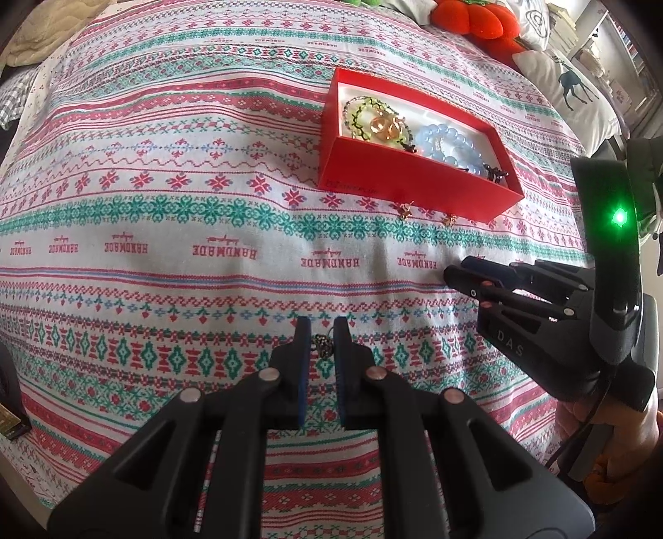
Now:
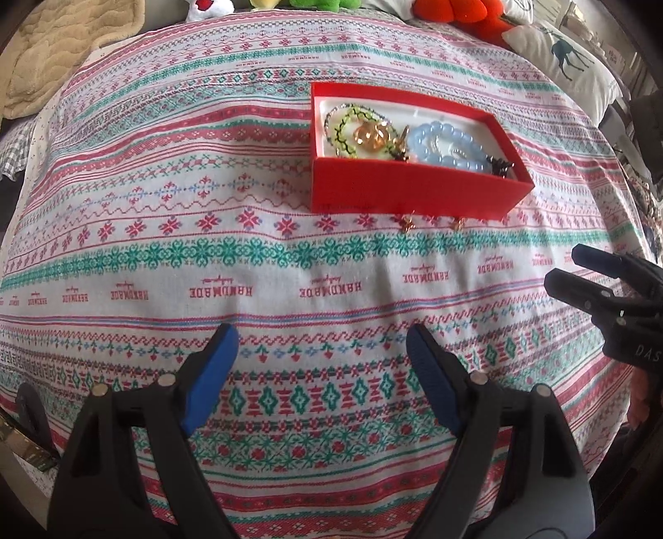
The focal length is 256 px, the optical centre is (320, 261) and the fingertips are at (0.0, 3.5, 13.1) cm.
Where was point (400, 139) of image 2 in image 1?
[410, 134]
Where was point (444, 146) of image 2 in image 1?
[447, 147]
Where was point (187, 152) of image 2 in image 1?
[202, 113]
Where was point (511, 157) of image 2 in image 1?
[505, 168]
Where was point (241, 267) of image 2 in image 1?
[249, 230]
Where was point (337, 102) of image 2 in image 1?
[356, 90]
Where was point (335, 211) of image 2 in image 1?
[341, 190]
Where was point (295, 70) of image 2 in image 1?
[315, 54]
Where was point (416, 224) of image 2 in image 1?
[413, 214]
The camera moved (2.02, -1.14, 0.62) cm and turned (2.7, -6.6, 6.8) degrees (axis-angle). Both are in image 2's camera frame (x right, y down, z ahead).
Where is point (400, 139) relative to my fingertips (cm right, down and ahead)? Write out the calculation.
Same point in image 1: (410, 134)
Lens distortion: large, but it has little effect on this depth
With the camera's turn undone = (410, 134) rotated by (-2.7, 6.6, -6.8) degrees = (426, 132)
Disparity in x = 426 - 400 = 26 px
Pixels from centre = 426 - 320 = 106 px
Depth = (focal length × move right - pixels from centre × move ahead) / disparity = (256 × 2.02 - 106 × 0.62) / 26 = (517.12 - 65.72) / 26 = 451.4 / 26 = 17.4 cm
Right of the camera ≈ 6.1 cm
Down from the camera ≈ -9.5 cm
From the fingertips = (right, down, depth) - fingertips = (6.1, -9.5, 17.4) - (0.0, 3.5, 13.1) = (6.1, -13.0, 4.3) cm
Between the fingers? no
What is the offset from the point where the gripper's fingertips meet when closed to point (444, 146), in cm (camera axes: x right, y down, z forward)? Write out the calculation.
Same point in image 1: (447, 147)
Lens distortion: large, but it has little effect on this depth
With the camera's turn undone = (447, 147) rotated by (-2.7, 6.6, -6.8) degrees = (468, 138)
Disparity in x = 468 - 444 = 24 px
Pixels from centre = 468 - 320 = 148 px
Depth = (focal length × move right - pixels from centre × move ahead) / disparity = (256 × 2.02 - 148 × 0.62) / 24 = (517.12 - 91.76) / 24 = 425.36 / 24 = 17.7 cm
Right of the camera ≈ 10.2 cm
Down from the camera ≈ -9.5 cm
From the fingertips = (right, down, depth) - fingertips = (10.2, -9.5, 17.7) - (0.0, 3.5, 13.1) = (10.2, -13.0, 4.6) cm
Between the fingers? no
